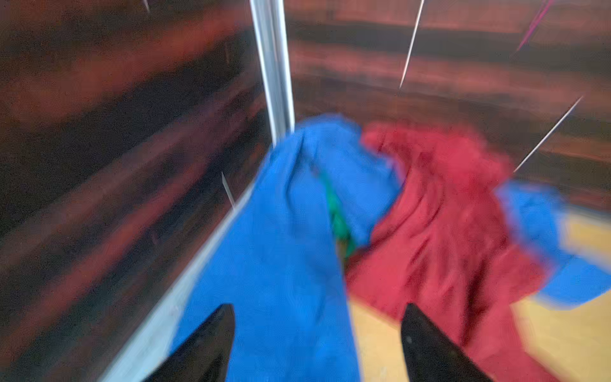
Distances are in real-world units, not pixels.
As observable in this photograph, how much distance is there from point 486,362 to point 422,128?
27.9 centimetres

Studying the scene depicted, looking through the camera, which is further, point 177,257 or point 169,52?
point 177,257

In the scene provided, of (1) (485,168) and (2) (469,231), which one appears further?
(1) (485,168)

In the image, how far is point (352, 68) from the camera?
1.160ft

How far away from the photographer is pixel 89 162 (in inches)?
7.80

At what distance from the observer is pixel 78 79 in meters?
0.18

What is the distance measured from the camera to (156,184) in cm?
26.2

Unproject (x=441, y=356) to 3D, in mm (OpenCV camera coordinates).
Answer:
(41, 47, 65)

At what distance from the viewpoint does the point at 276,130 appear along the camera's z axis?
456 millimetres

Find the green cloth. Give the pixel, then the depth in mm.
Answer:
[339, 224], 318 mm

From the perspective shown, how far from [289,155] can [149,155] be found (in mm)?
189

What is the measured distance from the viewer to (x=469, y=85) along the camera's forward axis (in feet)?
1.00

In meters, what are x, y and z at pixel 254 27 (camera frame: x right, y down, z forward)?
(-0.086, -0.244, 0.340)

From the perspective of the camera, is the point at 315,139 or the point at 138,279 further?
the point at 315,139

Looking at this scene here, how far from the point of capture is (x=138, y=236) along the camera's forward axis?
0.847 feet

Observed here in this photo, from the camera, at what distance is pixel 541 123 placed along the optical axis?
0.30 m

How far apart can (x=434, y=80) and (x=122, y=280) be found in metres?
0.49

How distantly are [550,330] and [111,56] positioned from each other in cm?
53.6
